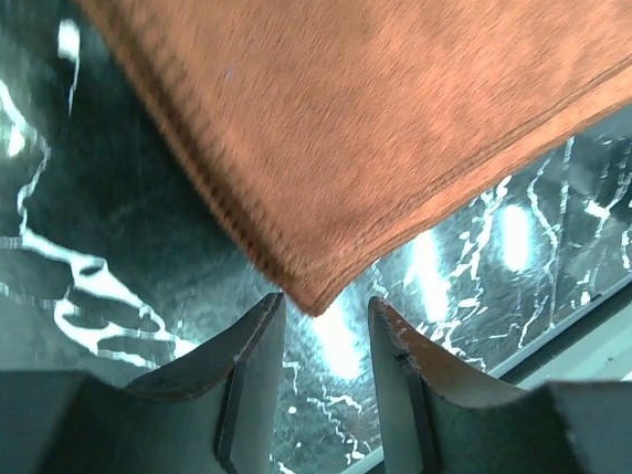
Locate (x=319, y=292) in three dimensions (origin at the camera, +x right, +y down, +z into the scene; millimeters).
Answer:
(2, 21, 162)

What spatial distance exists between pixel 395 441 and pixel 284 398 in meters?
0.12

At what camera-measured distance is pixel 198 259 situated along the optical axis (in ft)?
0.49

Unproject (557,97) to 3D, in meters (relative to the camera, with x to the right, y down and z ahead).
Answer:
(0.105, -0.060, 0.183)

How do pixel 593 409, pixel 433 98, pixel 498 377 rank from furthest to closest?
pixel 498 377 > pixel 433 98 > pixel 593 409

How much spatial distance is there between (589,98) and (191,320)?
199mm

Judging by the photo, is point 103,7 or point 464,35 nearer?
point 103,7

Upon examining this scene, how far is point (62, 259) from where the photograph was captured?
13.1 cm

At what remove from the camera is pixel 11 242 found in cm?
12.3

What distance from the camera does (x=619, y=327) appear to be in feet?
1.12

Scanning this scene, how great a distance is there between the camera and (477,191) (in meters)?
0.19

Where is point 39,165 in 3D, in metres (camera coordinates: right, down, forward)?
(-0.074, -0.019, 0.117)

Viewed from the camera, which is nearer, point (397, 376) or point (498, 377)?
point (397, 376)

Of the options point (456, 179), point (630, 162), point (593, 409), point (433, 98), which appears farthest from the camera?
point (630, 162)

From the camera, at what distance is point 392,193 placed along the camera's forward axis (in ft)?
0.55

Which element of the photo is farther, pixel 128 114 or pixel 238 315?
pixel 238 315

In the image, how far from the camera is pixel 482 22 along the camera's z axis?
0.15m

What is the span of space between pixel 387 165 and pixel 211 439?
0.12 m

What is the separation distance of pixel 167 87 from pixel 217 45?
0.057 feet

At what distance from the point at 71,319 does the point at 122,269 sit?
2.4 cm

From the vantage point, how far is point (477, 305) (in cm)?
24.1

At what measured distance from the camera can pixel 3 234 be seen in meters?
0.12

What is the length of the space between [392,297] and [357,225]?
0.06 meters
